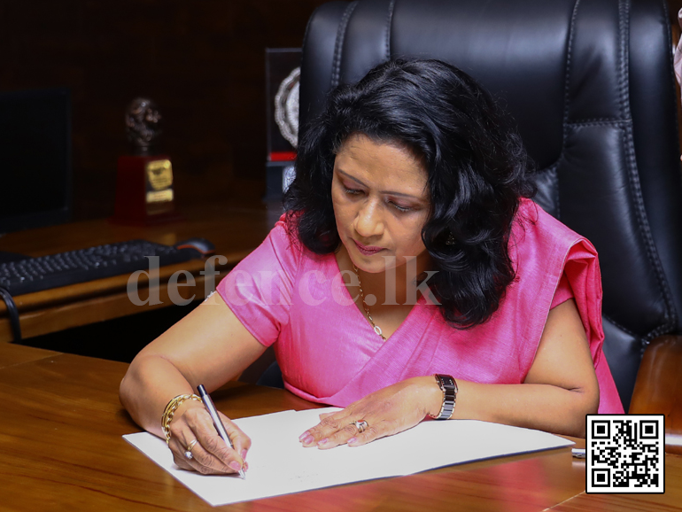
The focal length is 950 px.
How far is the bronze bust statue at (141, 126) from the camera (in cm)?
274.0
